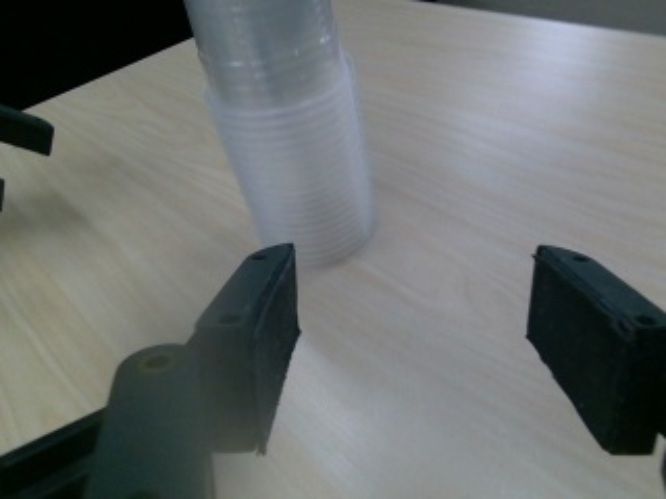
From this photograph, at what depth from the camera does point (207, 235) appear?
0.294m

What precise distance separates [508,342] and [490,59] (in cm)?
30.8

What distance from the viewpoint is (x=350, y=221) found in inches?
9.50

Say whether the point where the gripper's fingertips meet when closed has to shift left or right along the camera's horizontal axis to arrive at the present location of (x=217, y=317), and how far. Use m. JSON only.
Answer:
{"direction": "left", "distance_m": 0.037}

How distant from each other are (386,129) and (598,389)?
0.297 m

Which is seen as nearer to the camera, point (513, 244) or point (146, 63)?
point (513, 244)

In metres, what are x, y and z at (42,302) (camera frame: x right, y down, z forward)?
(-0.167, 0.031, 0.277)

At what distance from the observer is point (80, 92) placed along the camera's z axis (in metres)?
0.513

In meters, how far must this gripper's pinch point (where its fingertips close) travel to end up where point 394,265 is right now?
0.136

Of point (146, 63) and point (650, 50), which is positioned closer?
point (650, 50)

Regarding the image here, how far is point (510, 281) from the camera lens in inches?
8.79

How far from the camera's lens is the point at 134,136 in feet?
1.351

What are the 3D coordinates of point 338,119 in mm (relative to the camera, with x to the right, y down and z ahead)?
(3, -59, 206)

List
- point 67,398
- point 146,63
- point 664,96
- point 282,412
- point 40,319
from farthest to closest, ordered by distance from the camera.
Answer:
point 146,63 > point 664,96 > point 40,319 > point 67,398 > point 282,412

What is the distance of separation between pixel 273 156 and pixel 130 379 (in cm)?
15.4

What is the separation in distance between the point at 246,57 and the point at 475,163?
175 millimetres

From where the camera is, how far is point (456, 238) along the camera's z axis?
0.825ft

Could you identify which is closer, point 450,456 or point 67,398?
point 450,456

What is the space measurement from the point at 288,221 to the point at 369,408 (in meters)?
0.099

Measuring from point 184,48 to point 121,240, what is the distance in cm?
34.5

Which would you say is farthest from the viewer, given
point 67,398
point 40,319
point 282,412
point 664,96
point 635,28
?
point 635,28

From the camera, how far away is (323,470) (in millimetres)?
177

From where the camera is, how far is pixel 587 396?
0.253ft

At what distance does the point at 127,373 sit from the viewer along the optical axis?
0.215 feet

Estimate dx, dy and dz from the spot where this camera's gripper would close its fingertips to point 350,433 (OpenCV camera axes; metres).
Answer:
(-0.012, 0.069, 0.074)

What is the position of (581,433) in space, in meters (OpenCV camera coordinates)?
(0.096, 0.071, 0.166)

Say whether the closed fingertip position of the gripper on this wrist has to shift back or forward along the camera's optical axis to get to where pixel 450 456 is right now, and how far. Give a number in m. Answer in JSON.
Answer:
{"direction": "forward", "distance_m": 0.060}
